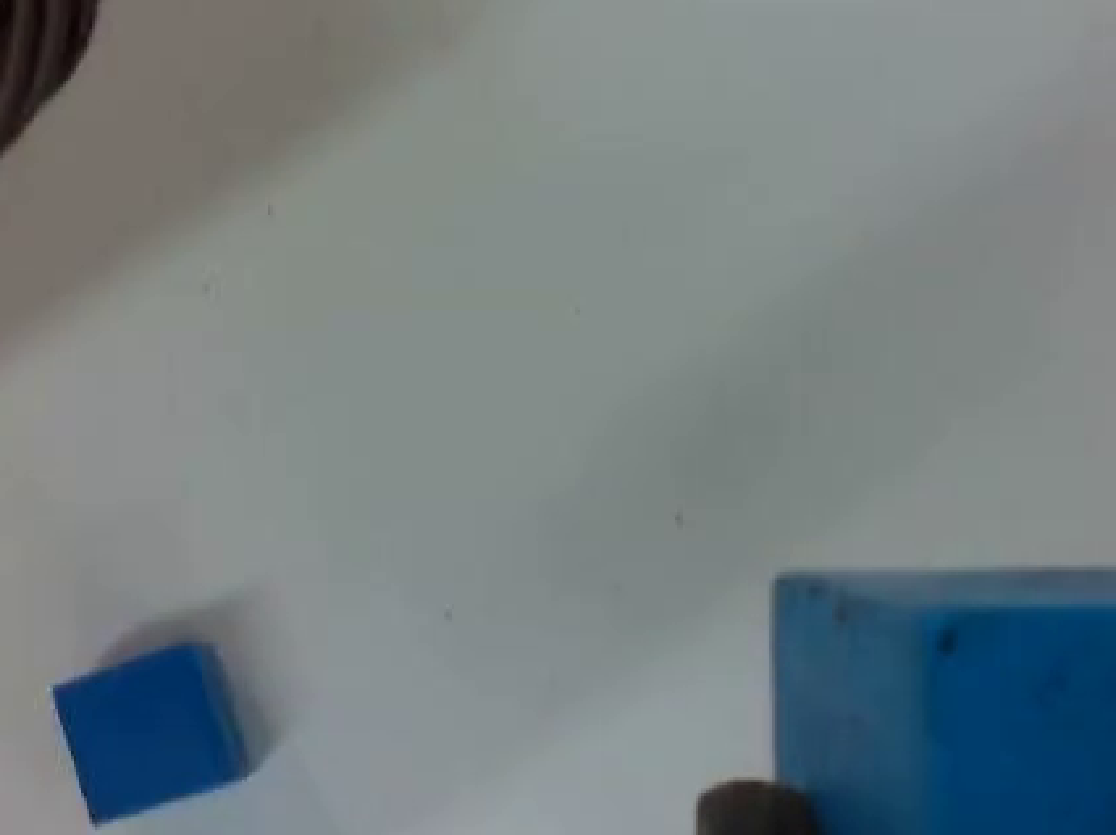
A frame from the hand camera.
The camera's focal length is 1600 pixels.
Query: Is the small blue block located at x=150, y=733 more than 0.053 m in width? Write 1 for yes and 0 for no.
Result: 0
Query: The small blue block located at x=150, y=733 is how far from the camera (m)? Just the number.
Result: 0.311
